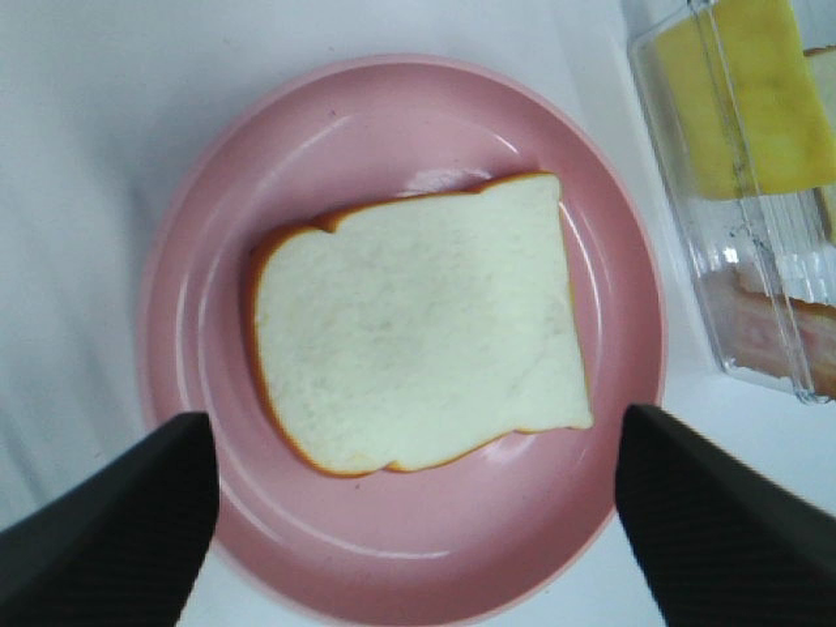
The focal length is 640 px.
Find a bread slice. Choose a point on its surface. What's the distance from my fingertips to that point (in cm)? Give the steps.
Where the fingertips would meet: at (415, 454), depth ≈ 12.1 cm
Bread slice: at (410, 323), depth ≈ 23.8 cm
Forward = object depth - fingertip depth = 23.8 - 12.1 = 11.7 cm
Right of the fingertips ≈ -0.2 cm
Down from the fingertips ≈ -1.8 cm
Straight-line distance = √(forward² + right² + down²) = √(11.7² + (-0.2)² + (-1.8)²) = 11.8 cm
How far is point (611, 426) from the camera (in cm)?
28.3
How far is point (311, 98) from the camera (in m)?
0.224
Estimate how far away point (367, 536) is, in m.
0.254
